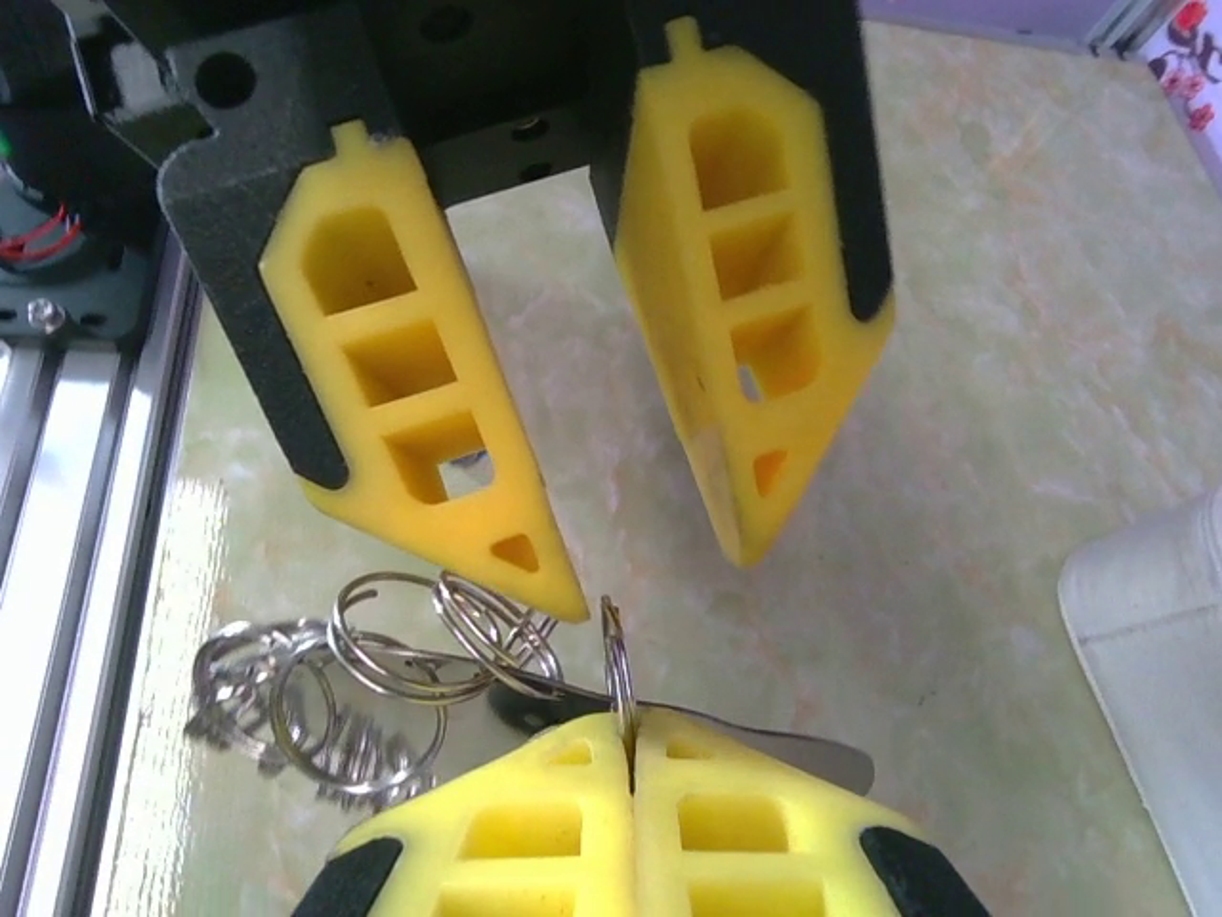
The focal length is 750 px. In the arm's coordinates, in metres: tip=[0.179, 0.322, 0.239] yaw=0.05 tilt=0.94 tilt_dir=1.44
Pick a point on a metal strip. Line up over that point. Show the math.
Metal strip: at (73, 807)
Going straight down, the gripper lands at: (493, 817)
Offset right in the image ≈ -0.148 m
Offset up in the image ≈ 0.004 m
Image right, in the arm's axes = (cos(yaw), sin(yaw)) = (cos(0.05), sin(0.05)) = (0.999, 0.050)
Image up, in the arm's axes = (-sin(yaw), cos(yaw)) = (-0.050, 0.999)
Move = offset right × image right + offset up × image up = -0.148 × (0.999, 0.050) + 0.004 × (-0.050, 0.999) = (-0.148, -0.003) m
New position = tip + move = (0.179, 0.322) + (-0.148, -0.003) = (0.031, 0.319) m
Length of the move = √((-0.148)² + (-0.003)²) = 0.148 m
Lined up before moving (within 0.02 m)? 0.148 ≥ 0.02, so no
